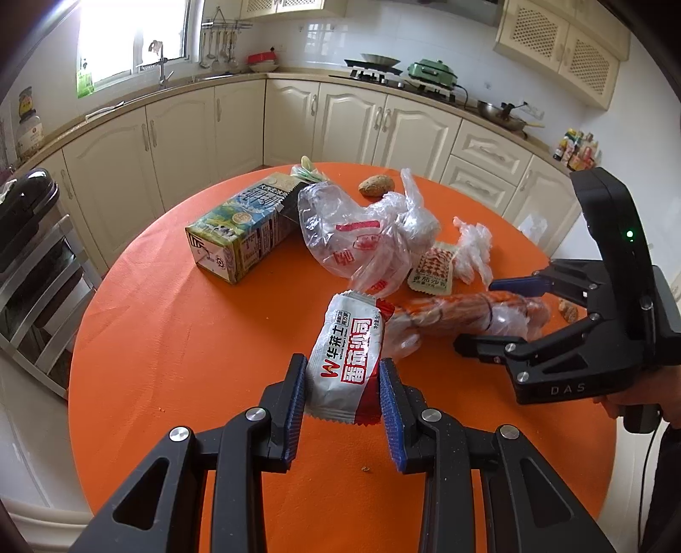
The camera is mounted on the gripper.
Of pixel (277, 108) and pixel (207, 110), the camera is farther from pixel (277, 108).
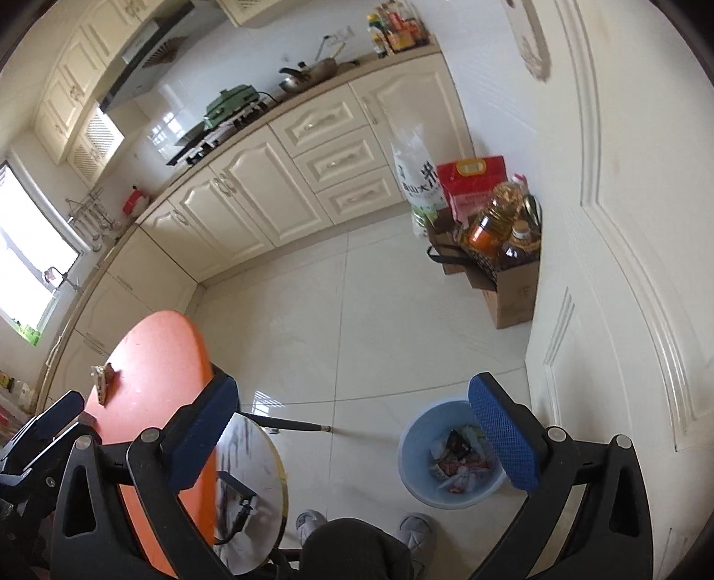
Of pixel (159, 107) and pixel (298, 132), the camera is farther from pixel (159, 107).
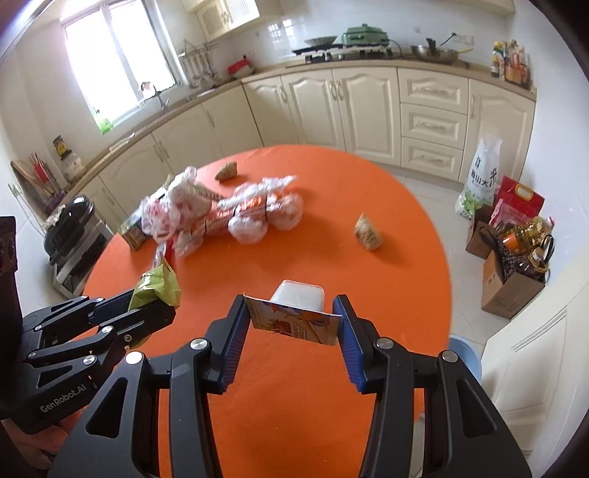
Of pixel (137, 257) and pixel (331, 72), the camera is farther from pixel (331, 72).
